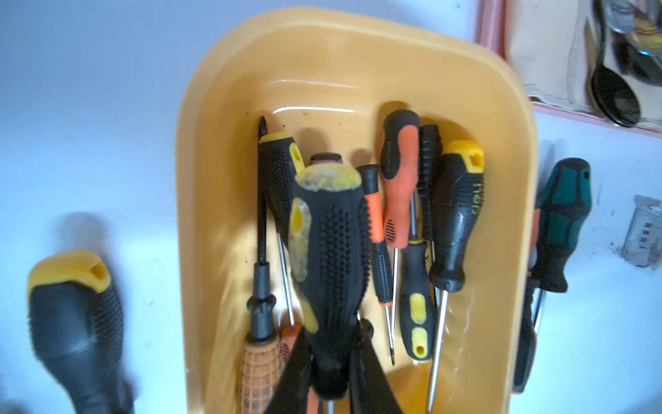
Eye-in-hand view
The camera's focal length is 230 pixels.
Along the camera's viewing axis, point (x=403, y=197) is 148 mm out.
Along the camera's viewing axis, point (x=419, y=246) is 159 mm out.
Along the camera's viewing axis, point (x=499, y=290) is 130 mm out.
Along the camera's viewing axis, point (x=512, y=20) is 168 mm out.
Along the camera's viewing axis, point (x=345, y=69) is 117 mm out.
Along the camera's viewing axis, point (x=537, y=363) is 241 mm out.
